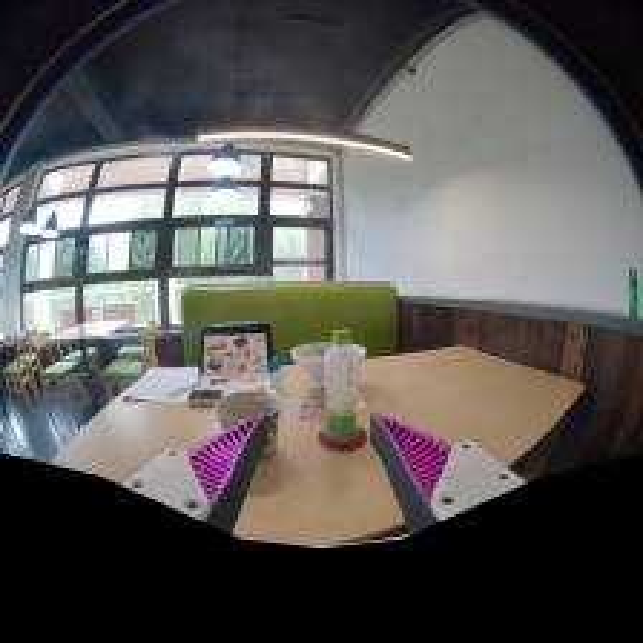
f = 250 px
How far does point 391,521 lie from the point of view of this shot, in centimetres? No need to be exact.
18 cm
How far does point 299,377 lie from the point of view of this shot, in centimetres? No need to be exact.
64 cm
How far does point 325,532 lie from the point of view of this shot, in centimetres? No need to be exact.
17 cm
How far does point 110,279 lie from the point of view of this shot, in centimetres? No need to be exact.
246 cm
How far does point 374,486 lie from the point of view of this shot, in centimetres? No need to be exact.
24 cm
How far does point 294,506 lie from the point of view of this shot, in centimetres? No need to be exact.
21 cm
